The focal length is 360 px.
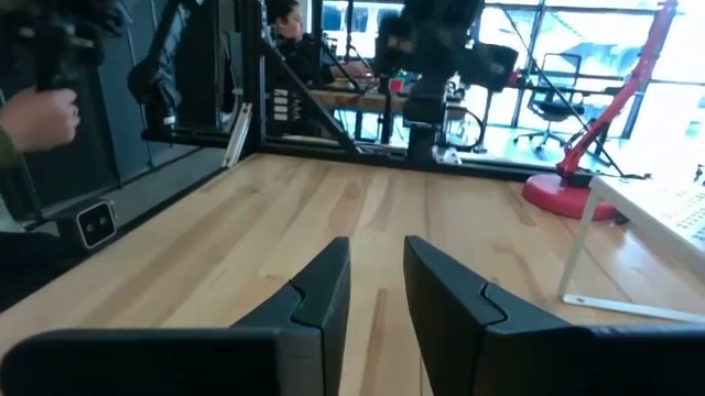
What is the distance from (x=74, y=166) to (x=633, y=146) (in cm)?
497.6

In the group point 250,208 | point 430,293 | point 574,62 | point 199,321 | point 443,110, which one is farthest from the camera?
point 574,62

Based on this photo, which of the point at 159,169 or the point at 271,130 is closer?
the point at 271,130

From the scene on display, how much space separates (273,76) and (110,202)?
43.5 centimetres

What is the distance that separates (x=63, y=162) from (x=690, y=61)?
5226 mm

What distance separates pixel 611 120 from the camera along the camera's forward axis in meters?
0.592

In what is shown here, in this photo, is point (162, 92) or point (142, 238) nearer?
point (142, 238)

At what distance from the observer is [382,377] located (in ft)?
0.912

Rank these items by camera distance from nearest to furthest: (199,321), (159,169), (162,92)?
(199,321) < (162,92) < (159,169)

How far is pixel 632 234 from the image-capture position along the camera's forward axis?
0.531 metres

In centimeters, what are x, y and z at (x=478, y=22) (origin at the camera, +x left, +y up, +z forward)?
(-15.7, 21.1, 43.2)

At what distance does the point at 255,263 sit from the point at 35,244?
0.247 m

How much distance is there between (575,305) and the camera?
1.222 ft

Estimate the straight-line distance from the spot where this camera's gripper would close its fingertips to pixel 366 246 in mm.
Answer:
349

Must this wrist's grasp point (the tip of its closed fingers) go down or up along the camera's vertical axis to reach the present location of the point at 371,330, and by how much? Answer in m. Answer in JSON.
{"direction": "down", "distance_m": 0.103}

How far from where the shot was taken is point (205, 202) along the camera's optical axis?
0.541 metres

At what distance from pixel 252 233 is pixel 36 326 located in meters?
0.225

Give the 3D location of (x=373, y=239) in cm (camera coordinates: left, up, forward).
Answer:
(-3.2, -5.7, 47.5)

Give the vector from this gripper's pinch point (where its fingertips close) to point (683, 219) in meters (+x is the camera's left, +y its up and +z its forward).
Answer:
(-0.229, 0.002, 0.145)

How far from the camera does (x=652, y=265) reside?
452mm

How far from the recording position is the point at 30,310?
317 millimetres

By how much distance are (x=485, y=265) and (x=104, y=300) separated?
0.407 m

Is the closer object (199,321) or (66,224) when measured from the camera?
(199,321)

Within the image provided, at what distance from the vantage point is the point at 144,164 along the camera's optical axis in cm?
293.8

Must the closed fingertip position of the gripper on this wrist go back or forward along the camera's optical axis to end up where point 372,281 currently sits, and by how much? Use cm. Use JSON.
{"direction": "forward", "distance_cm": 28.2}

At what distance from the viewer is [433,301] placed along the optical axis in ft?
0.269

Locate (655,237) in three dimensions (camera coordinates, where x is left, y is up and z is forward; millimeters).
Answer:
(-207, -28, 239)
